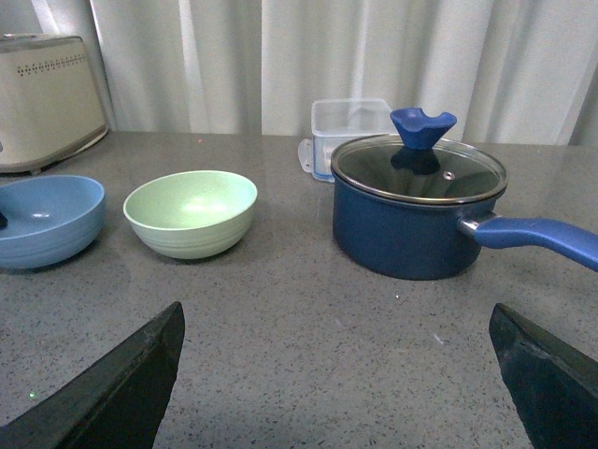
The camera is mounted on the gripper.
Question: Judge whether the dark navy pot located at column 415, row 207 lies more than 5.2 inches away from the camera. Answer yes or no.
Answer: Yes

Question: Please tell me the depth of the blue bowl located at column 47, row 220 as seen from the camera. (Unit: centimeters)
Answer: About 42.3 centimeters from the camera.

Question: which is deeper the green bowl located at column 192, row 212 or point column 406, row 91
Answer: Point column 406, row 91 is further away.

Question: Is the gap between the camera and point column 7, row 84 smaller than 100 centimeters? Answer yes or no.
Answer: Yes

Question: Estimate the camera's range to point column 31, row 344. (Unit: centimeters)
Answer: I'd say 28.6 centimeters.

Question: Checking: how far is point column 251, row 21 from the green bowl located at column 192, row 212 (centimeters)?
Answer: 41.5 centimeters

